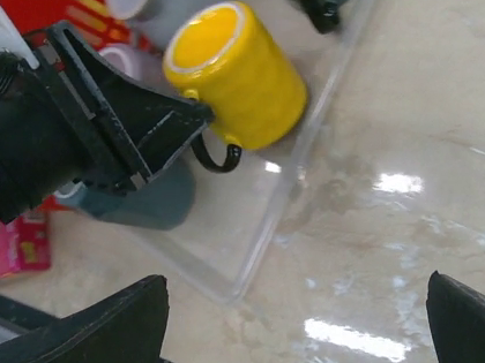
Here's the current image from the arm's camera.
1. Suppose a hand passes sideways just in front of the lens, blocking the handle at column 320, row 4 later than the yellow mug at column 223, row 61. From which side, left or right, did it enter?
left
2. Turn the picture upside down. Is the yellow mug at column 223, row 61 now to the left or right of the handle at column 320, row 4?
right
